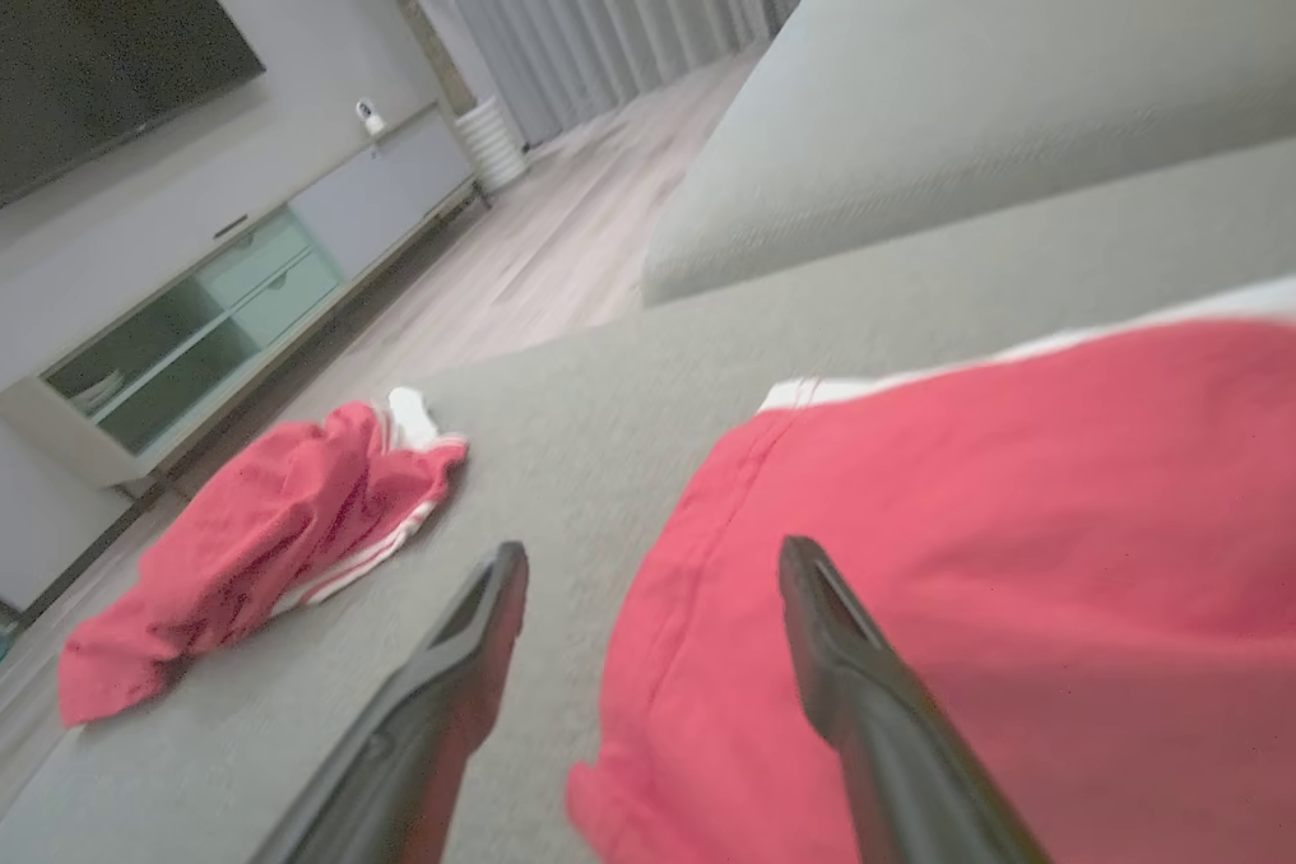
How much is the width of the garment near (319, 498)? Approx. 7 centimeters
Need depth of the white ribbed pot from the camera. Approx. 301 centimeters
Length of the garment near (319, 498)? Approx. 26 centimeters
